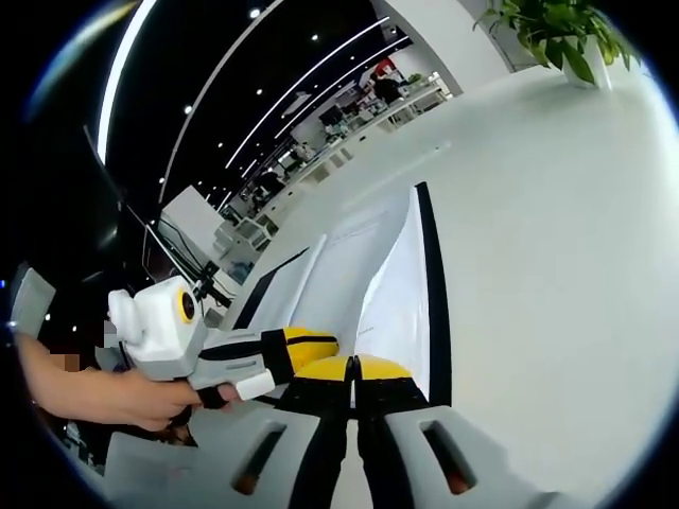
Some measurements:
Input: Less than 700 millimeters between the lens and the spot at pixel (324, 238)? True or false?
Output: true
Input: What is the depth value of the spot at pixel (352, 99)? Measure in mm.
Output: 4063 millimeters
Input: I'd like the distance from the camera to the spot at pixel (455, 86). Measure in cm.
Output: 178.4 centimeters
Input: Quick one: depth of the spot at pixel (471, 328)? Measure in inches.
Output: 5.1 inches
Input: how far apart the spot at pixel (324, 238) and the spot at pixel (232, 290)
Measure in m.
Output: 2.003 meters
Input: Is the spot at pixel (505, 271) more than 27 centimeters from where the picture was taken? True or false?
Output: false
